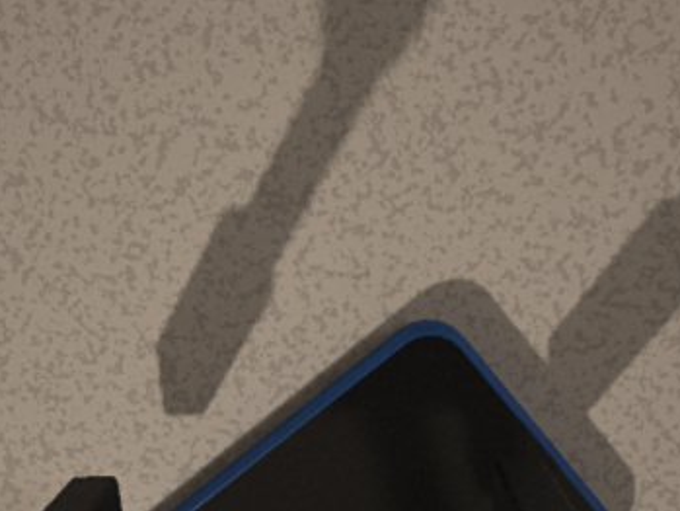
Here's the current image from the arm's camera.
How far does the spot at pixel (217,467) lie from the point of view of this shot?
~13.9 centimetres
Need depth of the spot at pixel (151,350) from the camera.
~13.7 centimetres
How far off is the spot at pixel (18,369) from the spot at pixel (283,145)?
~8.1 centimetres
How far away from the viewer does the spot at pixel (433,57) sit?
~12.8 centimetres
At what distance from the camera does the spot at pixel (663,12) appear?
~12.5 centimetres
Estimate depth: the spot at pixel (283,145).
~13.1 centimetres
